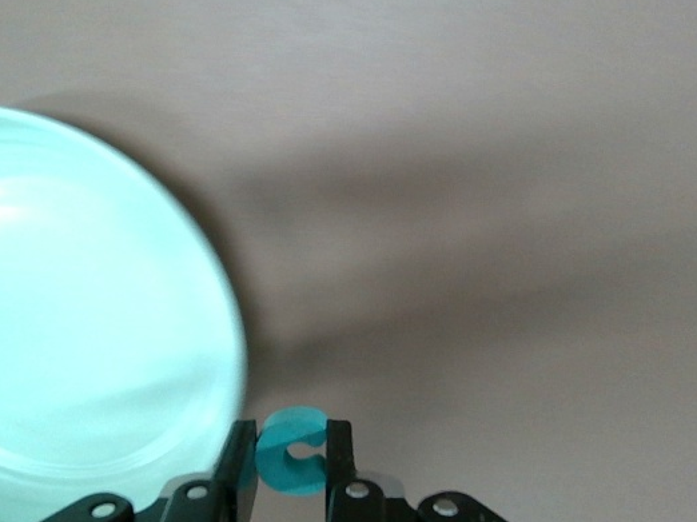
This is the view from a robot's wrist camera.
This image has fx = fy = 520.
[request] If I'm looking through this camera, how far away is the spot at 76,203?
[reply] 20.8cm
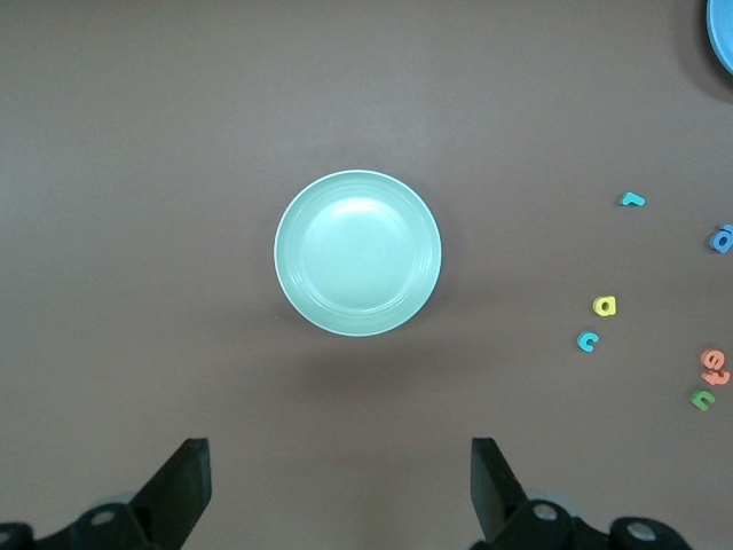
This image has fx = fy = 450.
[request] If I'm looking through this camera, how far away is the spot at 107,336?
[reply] 56.6cm
